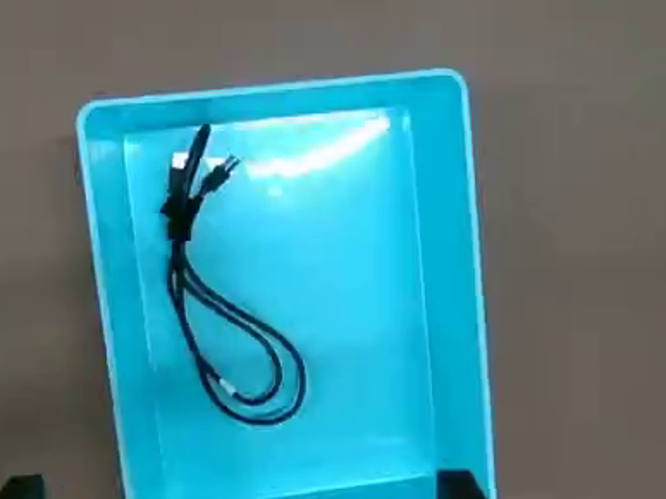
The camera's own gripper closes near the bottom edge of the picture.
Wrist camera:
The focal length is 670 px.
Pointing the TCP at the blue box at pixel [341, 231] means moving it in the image up.
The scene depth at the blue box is 20.3 inches.
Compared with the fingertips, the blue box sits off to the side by 2.0 inches to the right.
